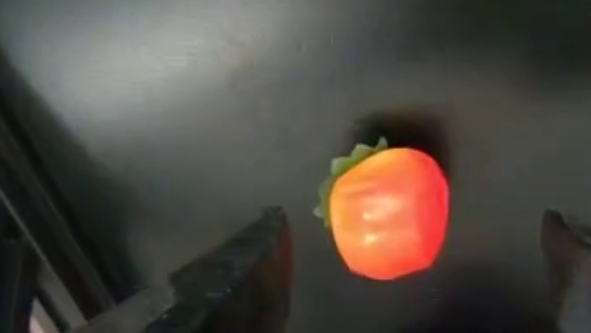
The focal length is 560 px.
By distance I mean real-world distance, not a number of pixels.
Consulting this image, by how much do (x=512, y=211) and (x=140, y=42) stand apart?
11.9 centimetres

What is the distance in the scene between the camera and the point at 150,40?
0.166 metres

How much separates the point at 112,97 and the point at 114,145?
1.7cm

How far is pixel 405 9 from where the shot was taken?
139 mm

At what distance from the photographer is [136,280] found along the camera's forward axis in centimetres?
21.6

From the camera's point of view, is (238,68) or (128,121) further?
(128,121)

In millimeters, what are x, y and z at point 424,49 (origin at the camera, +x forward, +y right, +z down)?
(143, 34, -31)

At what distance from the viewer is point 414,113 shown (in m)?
0.152

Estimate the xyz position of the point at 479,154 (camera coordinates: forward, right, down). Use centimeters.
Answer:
(15.2, 5.2, -0.3)

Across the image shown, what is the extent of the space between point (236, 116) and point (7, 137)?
0.074 metres

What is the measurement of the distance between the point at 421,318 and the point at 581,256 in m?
0.110

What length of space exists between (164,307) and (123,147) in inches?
4.96

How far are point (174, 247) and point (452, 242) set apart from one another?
0.096m

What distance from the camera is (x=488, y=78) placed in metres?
0.141

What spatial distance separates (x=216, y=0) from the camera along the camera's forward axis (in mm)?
154

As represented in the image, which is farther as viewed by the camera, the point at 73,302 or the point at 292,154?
the point at 73,302

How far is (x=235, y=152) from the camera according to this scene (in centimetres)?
17.6

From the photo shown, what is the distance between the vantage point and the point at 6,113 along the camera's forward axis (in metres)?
0.188

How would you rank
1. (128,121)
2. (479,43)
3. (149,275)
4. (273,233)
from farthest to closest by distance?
(149,275) > (128,121) > (479,43) > (273,233)

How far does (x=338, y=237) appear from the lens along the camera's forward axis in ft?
0.455

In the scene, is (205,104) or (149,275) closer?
(205,104)

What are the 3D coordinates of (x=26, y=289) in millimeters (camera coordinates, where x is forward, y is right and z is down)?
(182, -80, 37)

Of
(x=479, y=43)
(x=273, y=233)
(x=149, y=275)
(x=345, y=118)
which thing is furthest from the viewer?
(x=149, y=275)
